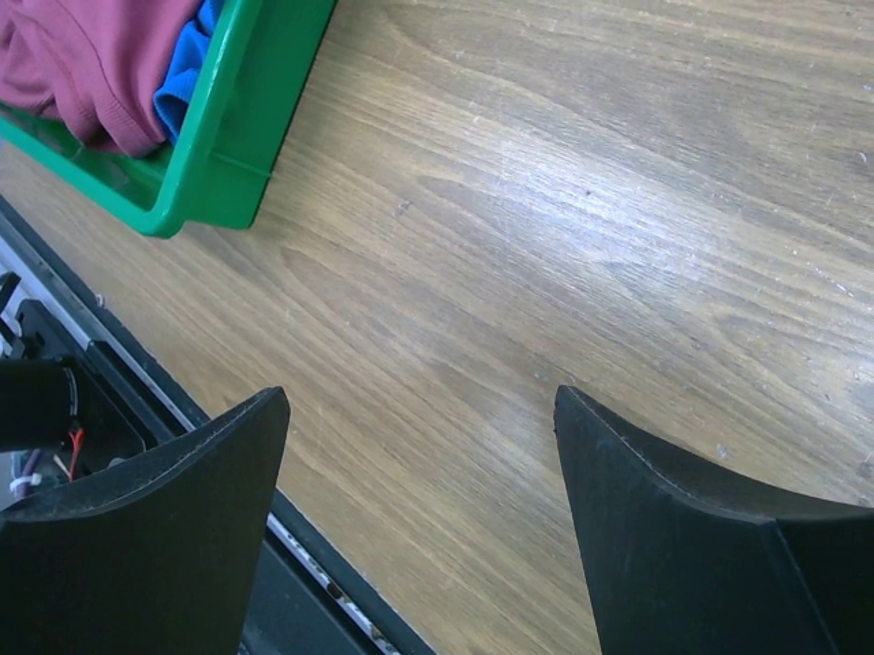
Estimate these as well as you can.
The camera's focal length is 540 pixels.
can u tell if the bright blue garment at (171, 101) is left or right of gripper
(A) left (B) right
(A)
How far ahead, along the approach direction, is the bright blue garment from the gripper fingers?
(A) 167 millimeters (B) 307 millimeters
(A)
